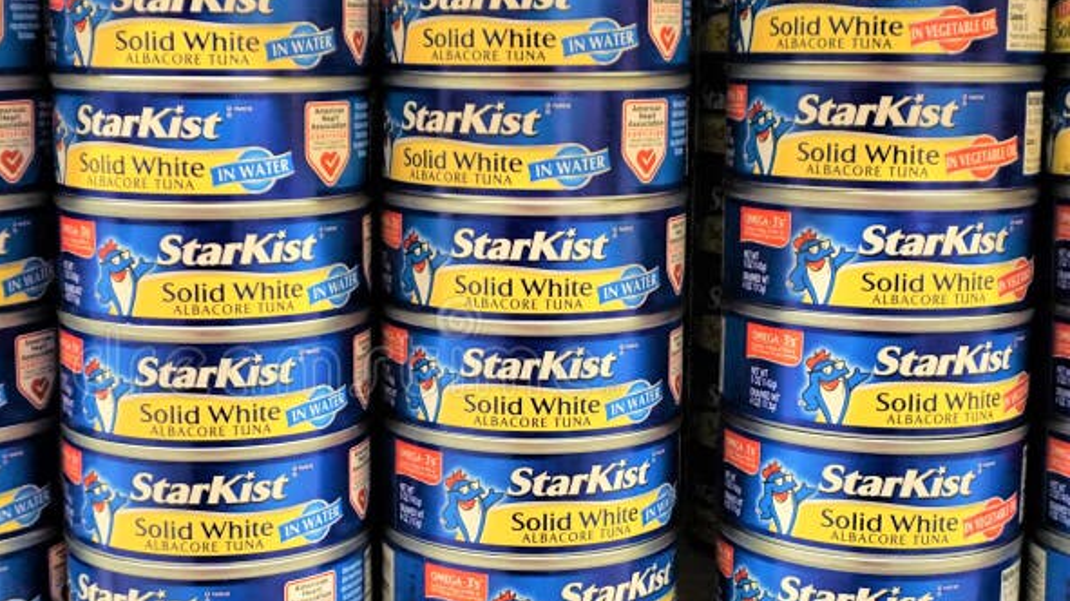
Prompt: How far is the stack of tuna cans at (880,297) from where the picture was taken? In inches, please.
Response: 24.3 inches

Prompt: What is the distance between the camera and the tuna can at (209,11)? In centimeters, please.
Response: 60.1 centimeters

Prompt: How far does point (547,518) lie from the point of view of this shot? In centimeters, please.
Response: 63.7 centimeters

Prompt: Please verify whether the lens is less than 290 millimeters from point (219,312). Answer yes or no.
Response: no

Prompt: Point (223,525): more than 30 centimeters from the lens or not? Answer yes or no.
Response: yes

